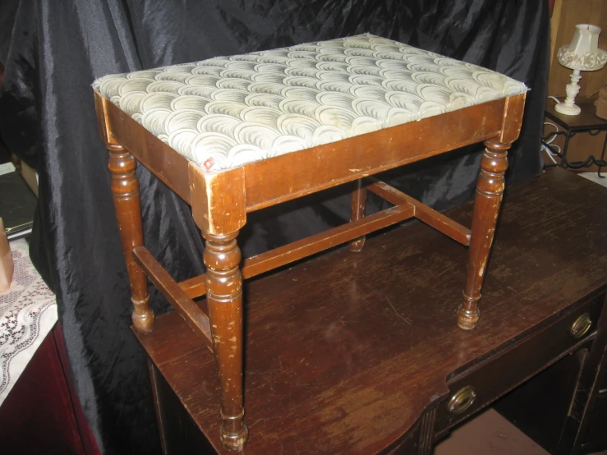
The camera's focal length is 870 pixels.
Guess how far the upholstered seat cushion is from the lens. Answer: approximately 1.29 meters
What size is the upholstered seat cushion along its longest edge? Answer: approximately 0.63 meters
